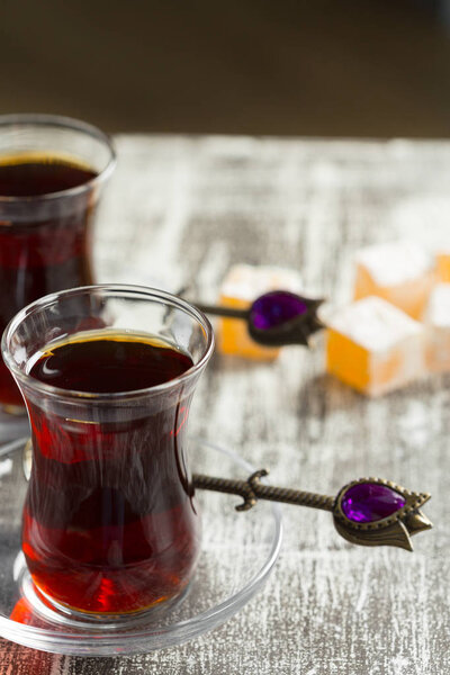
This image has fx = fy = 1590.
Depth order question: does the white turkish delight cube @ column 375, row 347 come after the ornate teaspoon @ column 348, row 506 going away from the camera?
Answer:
yes
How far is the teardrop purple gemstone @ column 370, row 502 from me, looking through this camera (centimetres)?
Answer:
42.1
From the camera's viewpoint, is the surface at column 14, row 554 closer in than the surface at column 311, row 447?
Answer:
yes
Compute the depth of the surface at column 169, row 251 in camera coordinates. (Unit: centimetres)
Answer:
61.4
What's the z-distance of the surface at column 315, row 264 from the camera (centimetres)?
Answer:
60.9
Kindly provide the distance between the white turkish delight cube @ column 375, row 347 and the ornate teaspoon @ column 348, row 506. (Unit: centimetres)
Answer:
11.6
